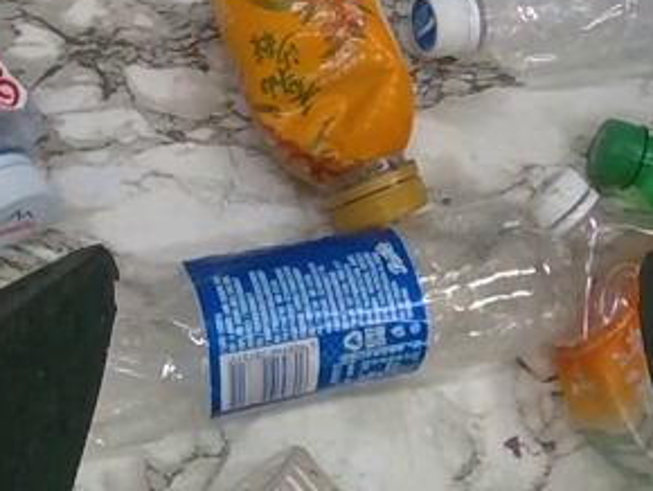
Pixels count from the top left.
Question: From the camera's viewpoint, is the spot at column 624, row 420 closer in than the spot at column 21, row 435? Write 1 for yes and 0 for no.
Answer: 0

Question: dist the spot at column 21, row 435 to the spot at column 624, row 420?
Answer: ~0.276 m.

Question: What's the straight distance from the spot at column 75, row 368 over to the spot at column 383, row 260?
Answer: ~0.185 m.

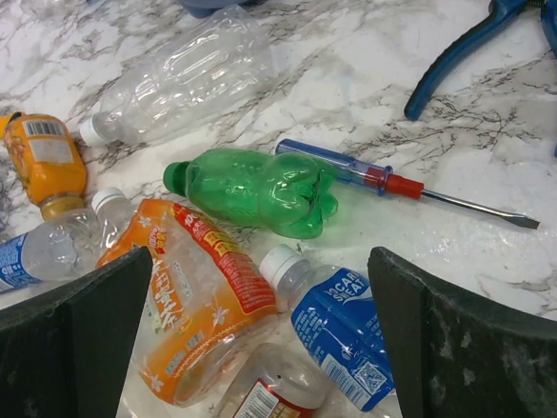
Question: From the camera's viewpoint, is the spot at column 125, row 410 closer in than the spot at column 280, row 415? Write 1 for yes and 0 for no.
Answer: 0

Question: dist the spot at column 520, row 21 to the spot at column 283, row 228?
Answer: ~0.234 m.

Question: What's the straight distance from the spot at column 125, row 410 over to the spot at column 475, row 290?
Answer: ~0.310 m.

